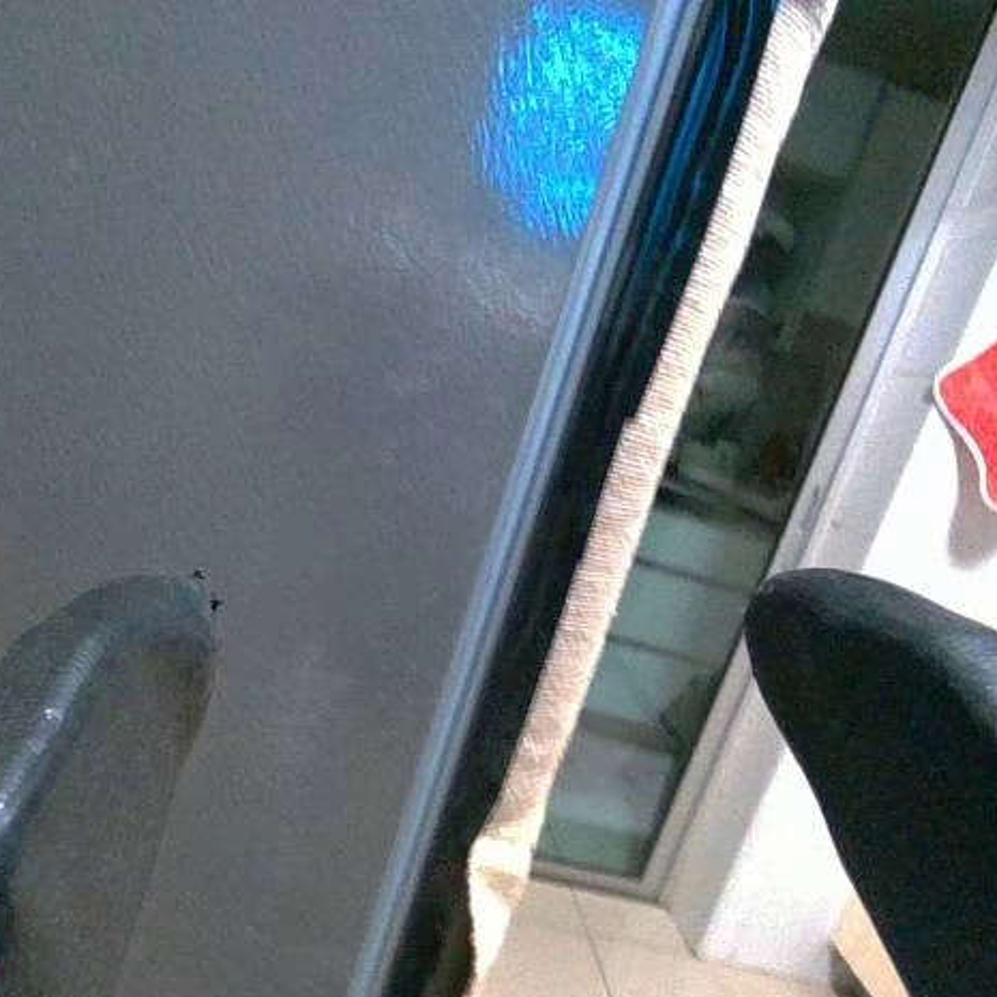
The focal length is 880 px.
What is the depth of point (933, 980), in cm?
7.1
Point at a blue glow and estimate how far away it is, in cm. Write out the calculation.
Location: (556, 108)
Edges: (490, 90), (615, 130)
Apparent size = √((615 - 490)² + (130 - 90)²) = 131 px
True size ≈ 3.5 cm
Distance from the camera = focal length · true size / apparent size = 880 · 3.5 / 131 = 23.5 cm
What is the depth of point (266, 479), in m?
0.247
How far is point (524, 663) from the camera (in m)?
0.272
